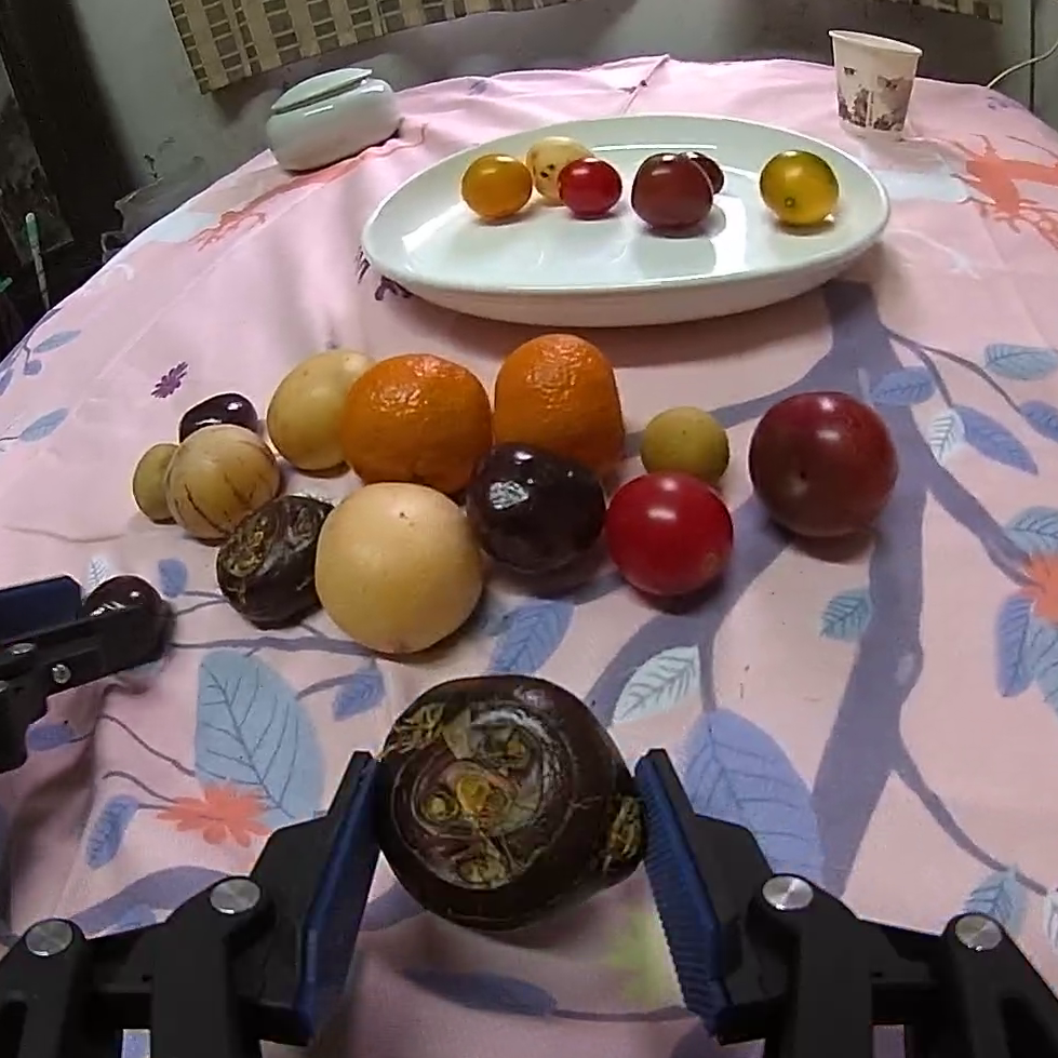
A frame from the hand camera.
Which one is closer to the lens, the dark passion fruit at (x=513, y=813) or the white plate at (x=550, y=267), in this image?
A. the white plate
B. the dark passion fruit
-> B.
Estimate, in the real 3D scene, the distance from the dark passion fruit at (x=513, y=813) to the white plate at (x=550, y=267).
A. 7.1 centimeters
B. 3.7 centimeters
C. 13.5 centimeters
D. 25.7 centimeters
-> D.
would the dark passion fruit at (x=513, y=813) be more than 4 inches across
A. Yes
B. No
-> B.
